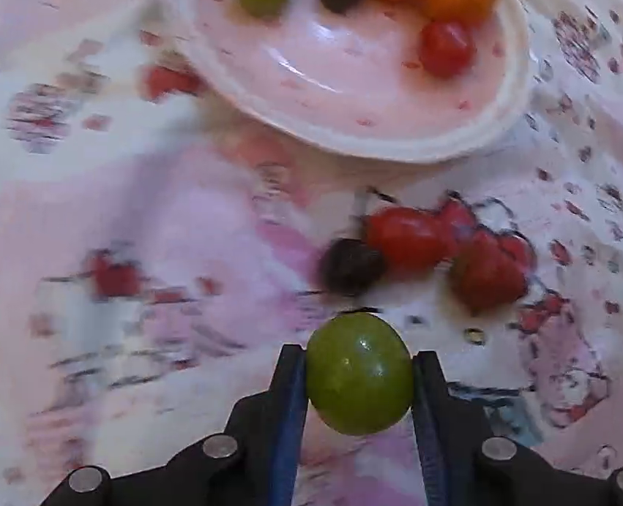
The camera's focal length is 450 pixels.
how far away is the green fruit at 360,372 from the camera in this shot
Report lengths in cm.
About 10.8 cm from the camera.
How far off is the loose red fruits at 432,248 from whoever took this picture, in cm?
Estimated at 17.7 cm.
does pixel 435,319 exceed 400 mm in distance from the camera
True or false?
False
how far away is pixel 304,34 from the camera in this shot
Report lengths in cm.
That's 21.1 cm.
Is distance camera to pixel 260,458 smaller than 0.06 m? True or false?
False
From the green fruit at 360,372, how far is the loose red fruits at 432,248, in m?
approx 0.084 m
